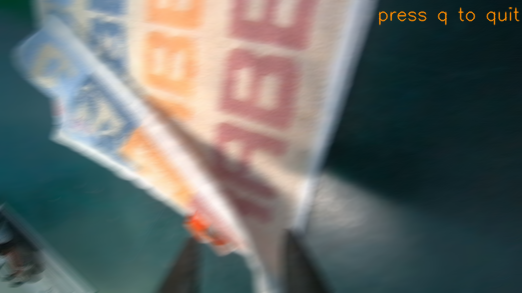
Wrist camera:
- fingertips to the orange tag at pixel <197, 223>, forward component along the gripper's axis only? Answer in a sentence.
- The orange tag at pixel <197, 223> is 0.046m ahead.
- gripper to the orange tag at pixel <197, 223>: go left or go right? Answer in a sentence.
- Pretty sure it's left.
